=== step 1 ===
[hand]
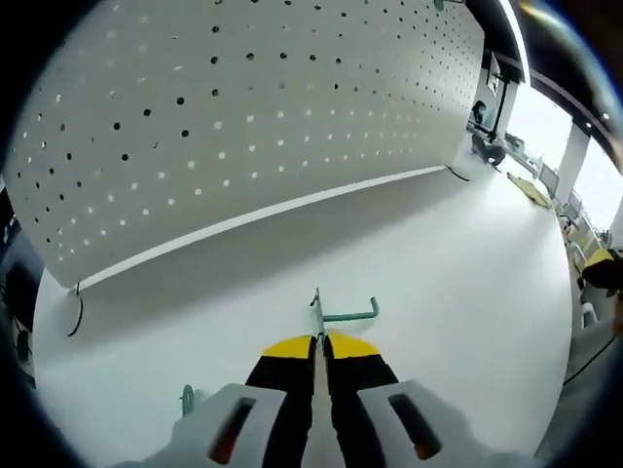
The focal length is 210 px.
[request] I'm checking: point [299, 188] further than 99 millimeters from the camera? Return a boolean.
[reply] True
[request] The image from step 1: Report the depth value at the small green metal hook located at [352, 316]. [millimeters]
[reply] 135 millimeters
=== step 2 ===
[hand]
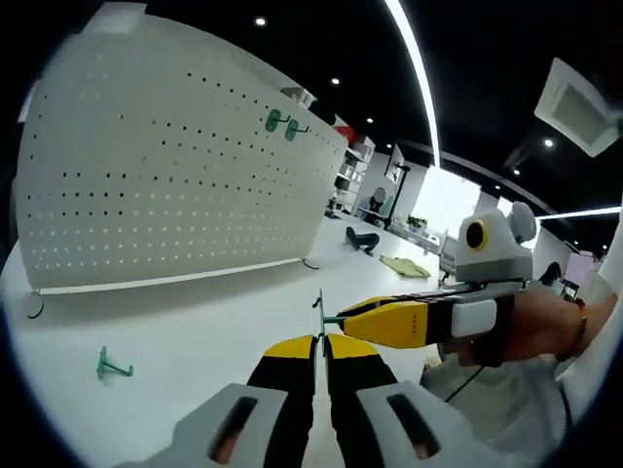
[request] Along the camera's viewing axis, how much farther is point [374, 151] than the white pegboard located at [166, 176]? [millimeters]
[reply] 5142 millimeters
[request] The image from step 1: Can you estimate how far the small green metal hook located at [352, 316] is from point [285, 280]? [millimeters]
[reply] 58 millimeters
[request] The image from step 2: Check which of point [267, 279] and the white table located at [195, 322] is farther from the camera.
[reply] Point [267, 279]
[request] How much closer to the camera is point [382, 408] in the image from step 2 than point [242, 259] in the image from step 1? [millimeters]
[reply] 125 millimeters
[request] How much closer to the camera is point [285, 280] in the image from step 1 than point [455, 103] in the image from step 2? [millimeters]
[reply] 1947 millimeters
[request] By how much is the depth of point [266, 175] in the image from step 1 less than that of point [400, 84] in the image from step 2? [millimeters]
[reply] 2244 millimeters
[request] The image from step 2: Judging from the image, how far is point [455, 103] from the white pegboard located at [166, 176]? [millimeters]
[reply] 3630 millimeters
